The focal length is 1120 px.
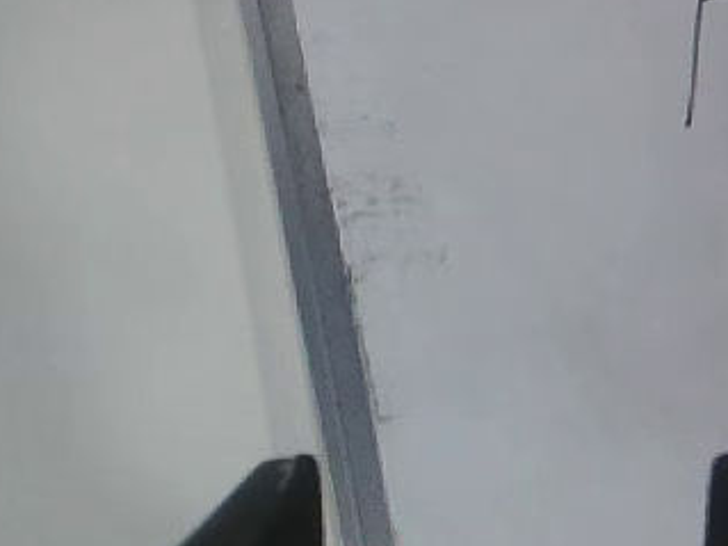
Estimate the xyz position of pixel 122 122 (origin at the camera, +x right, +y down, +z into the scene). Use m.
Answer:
(-0.079, -0.050, 0.382)

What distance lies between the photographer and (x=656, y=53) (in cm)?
38.4

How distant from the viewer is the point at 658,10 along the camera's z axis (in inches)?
15.21

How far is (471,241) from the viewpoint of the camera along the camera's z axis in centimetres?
37.5

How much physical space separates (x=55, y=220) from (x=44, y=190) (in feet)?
0.034

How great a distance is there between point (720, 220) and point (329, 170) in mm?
135

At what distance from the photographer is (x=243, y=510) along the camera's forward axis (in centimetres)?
10.5

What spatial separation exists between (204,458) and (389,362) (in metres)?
0.065

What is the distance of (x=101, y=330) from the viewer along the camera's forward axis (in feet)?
1.221

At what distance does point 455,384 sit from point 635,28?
0.140 m

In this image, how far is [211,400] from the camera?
14.53 inches

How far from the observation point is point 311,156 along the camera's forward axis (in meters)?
0.378

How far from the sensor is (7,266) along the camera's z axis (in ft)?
1.230

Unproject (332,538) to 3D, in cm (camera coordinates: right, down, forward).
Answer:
(-1.0, 8.4, 36.3)

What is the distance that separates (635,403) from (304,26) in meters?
0.169

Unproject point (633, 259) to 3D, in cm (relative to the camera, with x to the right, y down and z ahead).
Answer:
(9.1, -0.5, 37.4)

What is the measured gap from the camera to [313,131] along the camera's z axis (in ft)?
1.244

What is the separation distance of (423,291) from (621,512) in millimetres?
97
